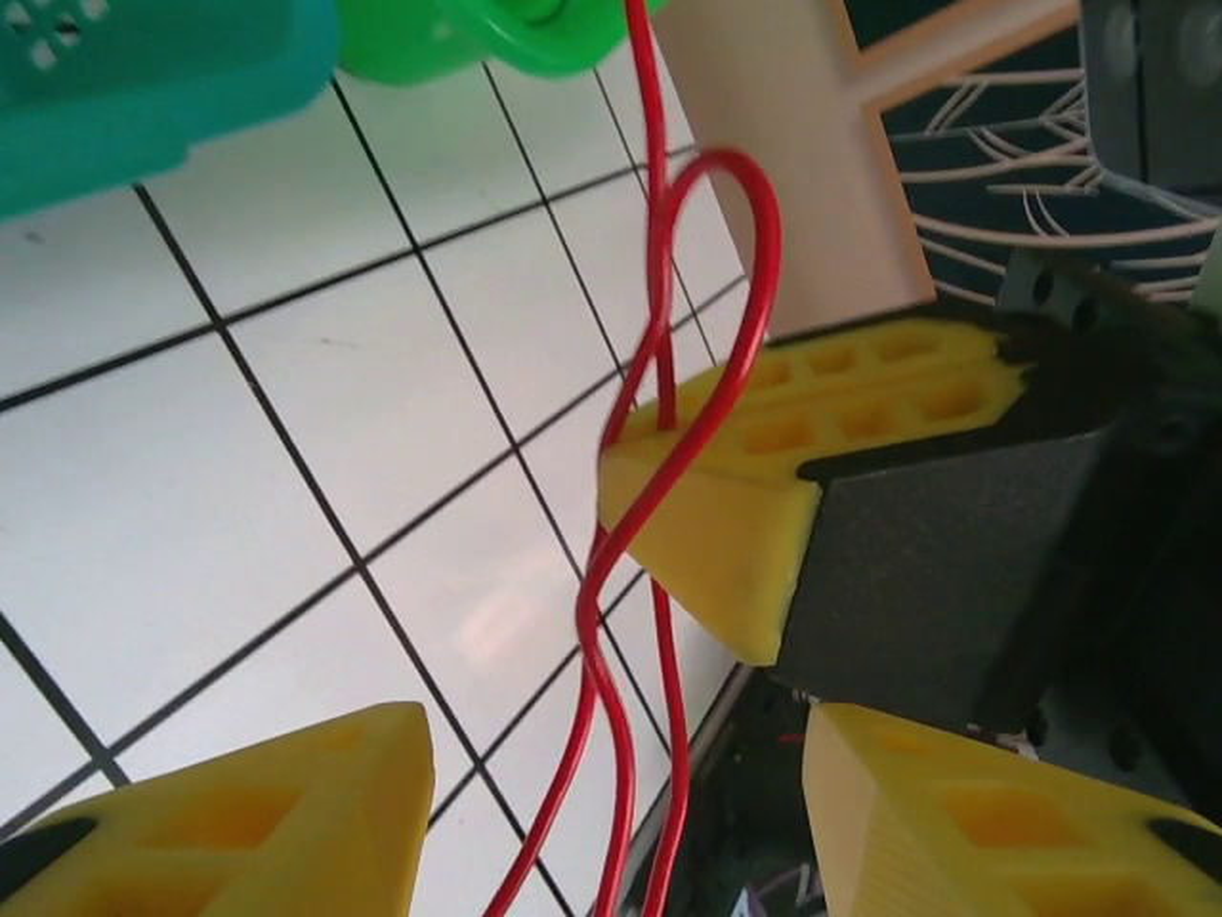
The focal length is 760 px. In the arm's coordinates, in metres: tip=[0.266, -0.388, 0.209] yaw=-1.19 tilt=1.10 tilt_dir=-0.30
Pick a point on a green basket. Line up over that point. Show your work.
Green basket: pixel (396, 39)
Going straight down, the gripper lands at: (81, 713)
Gap right in the image ≈ 0.044 m
Gap up in the image ≈ 0.246 m
Image right, in the arm's axes = (cos(yaw), sin(yaw)) = (cos(-1.19), sin(-1.19)) = (0.372, -0.928)
Image up, in the arm's axes = (-sin(yaw), cos(yaw)) = (0.928, 0.372)
Move = gap right × image right + gap up × image up = 0.044 × (0.372, -0.928) + 0.246 × (0.928, 0.372) = (0.245, 0.051) m
Target = tip + move = (0.266, -0.388) + (0.245, 0.051) = (0.511, -0.337) m
Distance to move = √(0.245² + 0.051²) = 0.250 m
Lined up before moving (within 0.02 m)? 0.250 ≥ 0.02, so no
